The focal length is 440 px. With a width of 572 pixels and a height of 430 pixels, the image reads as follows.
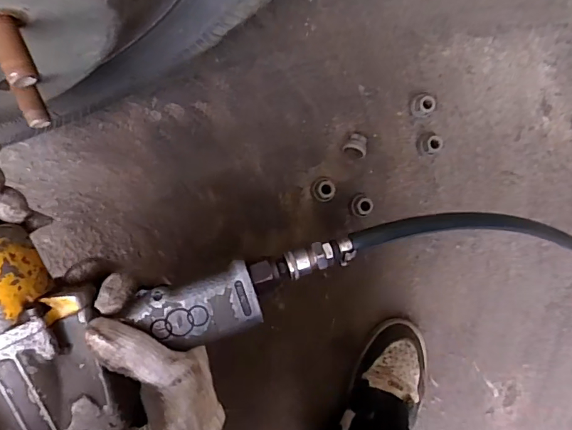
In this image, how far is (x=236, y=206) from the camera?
57.2 centimetres

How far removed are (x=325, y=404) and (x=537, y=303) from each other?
13.77 inches

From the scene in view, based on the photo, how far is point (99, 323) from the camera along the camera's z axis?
278 mm

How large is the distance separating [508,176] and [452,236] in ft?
0.383

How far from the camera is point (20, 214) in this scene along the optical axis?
0.931ft

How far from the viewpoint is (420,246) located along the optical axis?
0.620 metres

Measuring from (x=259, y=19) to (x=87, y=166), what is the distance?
288 millimetres

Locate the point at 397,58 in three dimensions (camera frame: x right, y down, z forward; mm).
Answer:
(152, -214, 598)

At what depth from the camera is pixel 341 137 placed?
593mm

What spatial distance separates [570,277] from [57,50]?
711 millimetres

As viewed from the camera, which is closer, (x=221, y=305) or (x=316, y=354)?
(x=221, y=305)

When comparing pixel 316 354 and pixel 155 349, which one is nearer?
pixel 155 349

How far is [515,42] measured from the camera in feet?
2.016

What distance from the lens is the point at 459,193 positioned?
625 millimetres

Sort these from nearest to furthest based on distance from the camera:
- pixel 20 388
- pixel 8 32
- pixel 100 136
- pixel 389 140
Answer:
pixel 8 32, pixel 20 388, pixel 100 136, pixel 389 140

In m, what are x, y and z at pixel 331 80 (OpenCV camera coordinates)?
(0.061, -0.180, 0.587)

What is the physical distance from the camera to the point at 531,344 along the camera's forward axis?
0.653 meters

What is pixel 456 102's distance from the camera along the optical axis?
614mm

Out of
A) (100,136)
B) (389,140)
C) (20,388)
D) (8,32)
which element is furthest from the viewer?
(389,140)

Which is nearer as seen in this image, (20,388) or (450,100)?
(20,388)

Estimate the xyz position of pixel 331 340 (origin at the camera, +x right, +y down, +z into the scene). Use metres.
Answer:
(0.063, 0.175, 0.610)

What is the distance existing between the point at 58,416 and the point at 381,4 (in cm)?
58.3

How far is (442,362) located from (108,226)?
1.629ft
